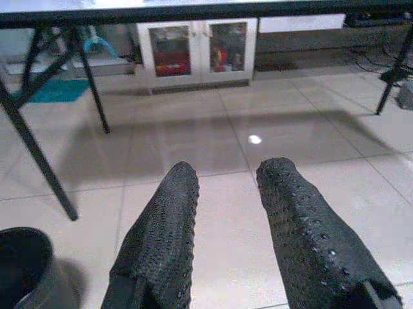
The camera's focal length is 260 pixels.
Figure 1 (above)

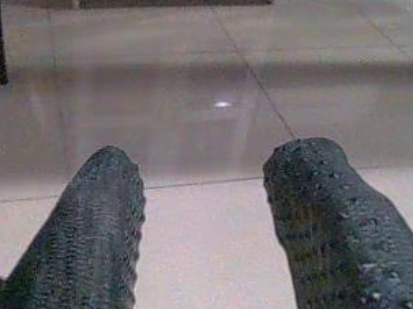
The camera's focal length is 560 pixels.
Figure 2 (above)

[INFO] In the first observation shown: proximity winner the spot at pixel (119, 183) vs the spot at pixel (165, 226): The spot at pixel (165, 226).
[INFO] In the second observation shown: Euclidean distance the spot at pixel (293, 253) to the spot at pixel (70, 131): 1240 millimetres.
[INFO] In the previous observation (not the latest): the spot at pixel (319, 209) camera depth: 63 millimetres.
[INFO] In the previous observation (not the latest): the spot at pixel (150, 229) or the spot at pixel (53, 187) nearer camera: The spot at pixel (150, 229).
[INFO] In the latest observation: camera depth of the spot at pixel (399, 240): 70 millimetres.
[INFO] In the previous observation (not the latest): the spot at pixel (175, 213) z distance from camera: 66 millimetres.
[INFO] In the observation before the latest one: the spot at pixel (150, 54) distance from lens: 1584 millimetres.
